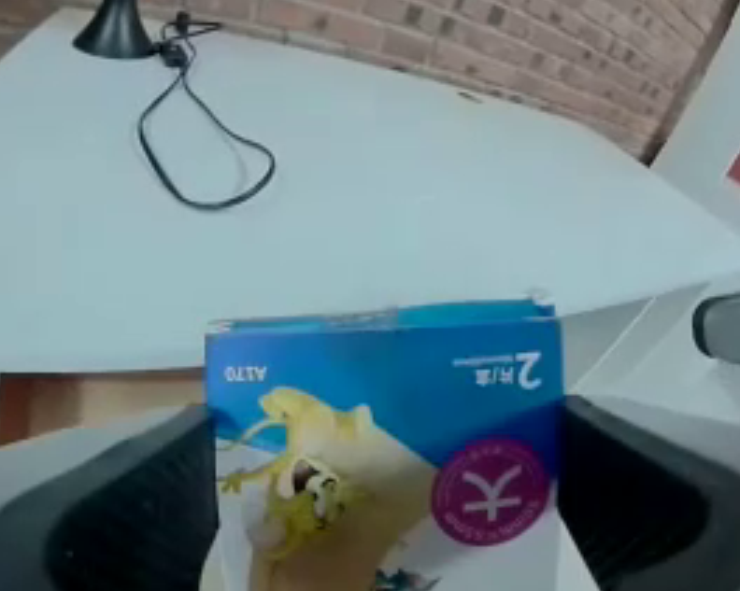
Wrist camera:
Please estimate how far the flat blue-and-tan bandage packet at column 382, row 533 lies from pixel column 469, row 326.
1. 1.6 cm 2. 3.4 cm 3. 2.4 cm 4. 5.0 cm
4
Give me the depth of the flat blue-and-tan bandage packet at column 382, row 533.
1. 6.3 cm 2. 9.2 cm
2
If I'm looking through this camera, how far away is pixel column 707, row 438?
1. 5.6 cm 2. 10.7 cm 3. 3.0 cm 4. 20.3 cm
1
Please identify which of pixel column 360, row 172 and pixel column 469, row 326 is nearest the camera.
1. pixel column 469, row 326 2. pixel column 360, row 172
1
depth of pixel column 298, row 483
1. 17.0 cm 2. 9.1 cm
2
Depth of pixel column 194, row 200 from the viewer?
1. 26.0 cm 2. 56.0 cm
1
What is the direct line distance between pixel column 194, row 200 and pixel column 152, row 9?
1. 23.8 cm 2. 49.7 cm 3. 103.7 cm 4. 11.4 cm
2
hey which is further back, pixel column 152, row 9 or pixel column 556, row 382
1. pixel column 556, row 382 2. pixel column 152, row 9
2
